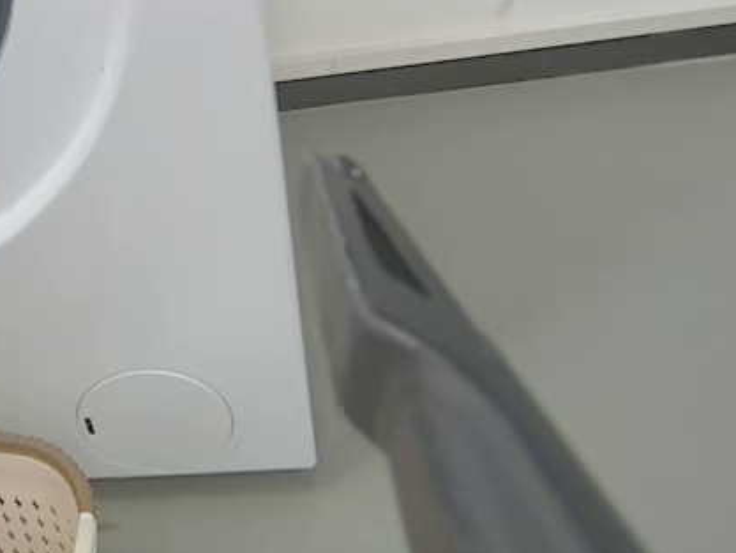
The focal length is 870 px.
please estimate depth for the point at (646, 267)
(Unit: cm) About 91.2 cm
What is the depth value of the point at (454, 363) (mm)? About 88 mm
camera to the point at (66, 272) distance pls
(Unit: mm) About 549 mm
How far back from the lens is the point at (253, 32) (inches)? About 18.2 in
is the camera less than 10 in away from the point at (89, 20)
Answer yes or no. No
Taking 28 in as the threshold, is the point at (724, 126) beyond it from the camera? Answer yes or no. Yes
